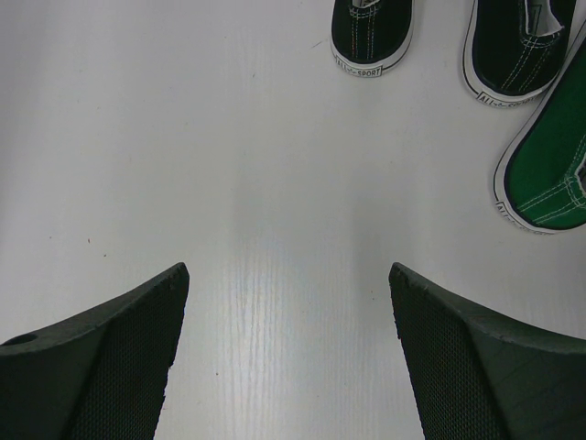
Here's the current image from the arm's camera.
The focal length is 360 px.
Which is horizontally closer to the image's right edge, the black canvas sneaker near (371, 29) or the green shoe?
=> the green shoe
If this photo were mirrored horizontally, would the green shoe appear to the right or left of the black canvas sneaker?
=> left
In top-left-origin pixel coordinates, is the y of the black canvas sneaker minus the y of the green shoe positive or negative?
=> negative
